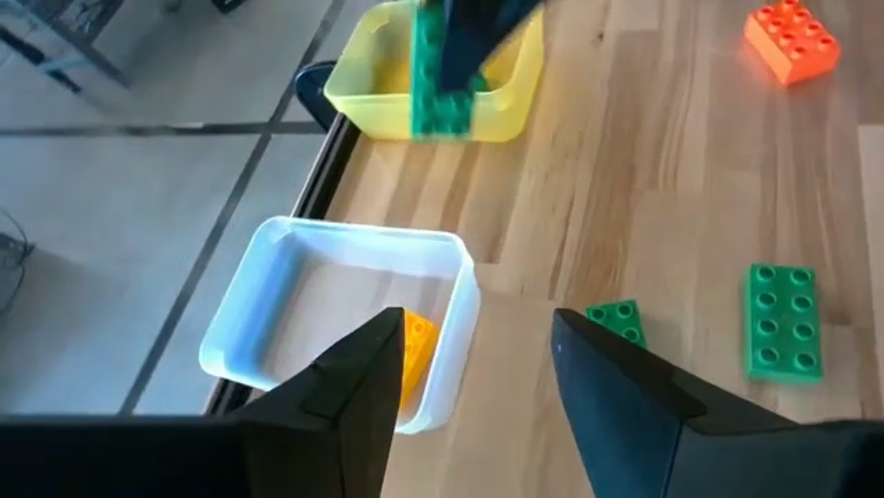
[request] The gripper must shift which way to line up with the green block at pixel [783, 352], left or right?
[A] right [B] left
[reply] [A]
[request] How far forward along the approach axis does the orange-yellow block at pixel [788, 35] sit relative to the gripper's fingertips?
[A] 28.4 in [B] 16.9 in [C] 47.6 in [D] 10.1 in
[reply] [D]
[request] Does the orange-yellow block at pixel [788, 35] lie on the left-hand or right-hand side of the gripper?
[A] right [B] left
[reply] [A]
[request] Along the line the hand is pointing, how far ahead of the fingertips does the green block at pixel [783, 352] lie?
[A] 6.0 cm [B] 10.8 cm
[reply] [B]
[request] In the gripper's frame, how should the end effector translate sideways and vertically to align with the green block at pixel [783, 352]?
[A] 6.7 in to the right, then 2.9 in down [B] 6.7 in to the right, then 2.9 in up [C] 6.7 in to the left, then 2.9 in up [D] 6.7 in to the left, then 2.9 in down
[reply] [A]
